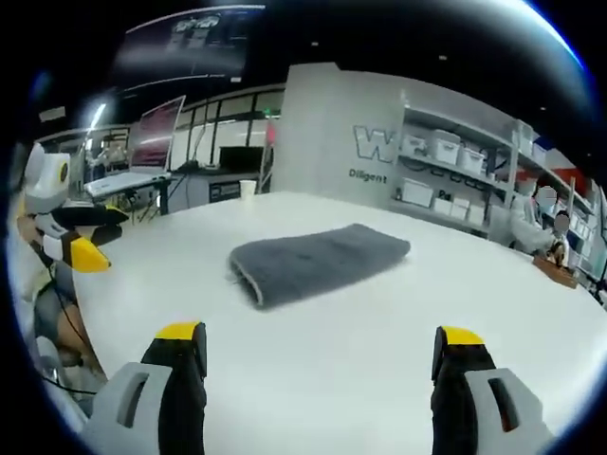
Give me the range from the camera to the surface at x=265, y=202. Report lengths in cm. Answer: 84.5
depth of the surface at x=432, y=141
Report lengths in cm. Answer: 172.2
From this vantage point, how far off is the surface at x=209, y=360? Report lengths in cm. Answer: 14.7
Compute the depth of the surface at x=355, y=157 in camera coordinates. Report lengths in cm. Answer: 258.5
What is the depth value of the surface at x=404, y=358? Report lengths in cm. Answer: 18.2
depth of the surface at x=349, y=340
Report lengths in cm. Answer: 20.8
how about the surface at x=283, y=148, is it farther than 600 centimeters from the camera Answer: No.
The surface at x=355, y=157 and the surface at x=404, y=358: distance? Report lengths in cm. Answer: 273.7
